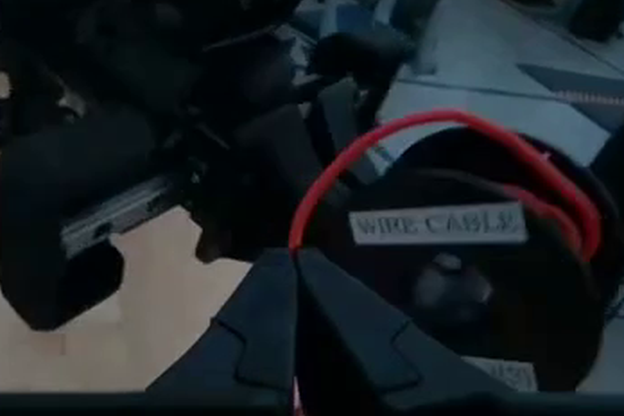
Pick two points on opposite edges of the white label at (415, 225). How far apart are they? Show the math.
True size ~ 4.4 cm
Opposite edges: (350, 228), (526, 222)
Apparent size = sqrt((526 - 350)**2 + (228 - 222)**2) = 176 px
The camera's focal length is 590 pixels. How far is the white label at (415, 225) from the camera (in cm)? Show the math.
Depth = focal length * true size / apparent size = 590 * 4.4 / 176 = 14.8 cm
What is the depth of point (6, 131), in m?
0.601
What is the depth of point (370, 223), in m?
0.153
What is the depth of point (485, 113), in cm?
337.9
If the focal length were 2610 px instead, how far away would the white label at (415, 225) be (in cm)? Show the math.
Depth = focal length * true size / apparent size = 2610 * 4.4 / 176 = 65.3 cm
